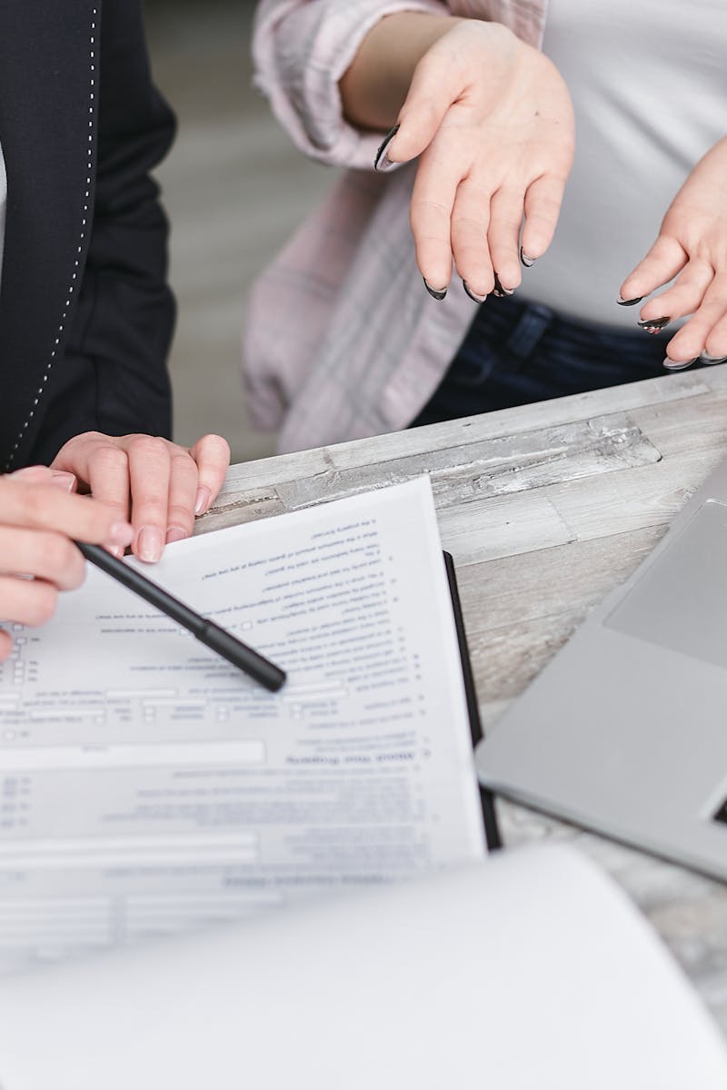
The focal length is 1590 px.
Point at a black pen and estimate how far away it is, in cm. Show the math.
Pixel: (187, 618)
Edge pixels: (76, 541), (282, 683)
Span in the image = sqrt((282 - 76)**2 + (683 - 541)**2) = 250 px
Real span ~ 11.0 cm
Depth = focal length * real span / span in the image = 1590 * 11.0 / 250 = 70.0 cm
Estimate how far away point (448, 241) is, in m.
0.824
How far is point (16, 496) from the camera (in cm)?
70.3
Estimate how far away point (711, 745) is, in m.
0.652
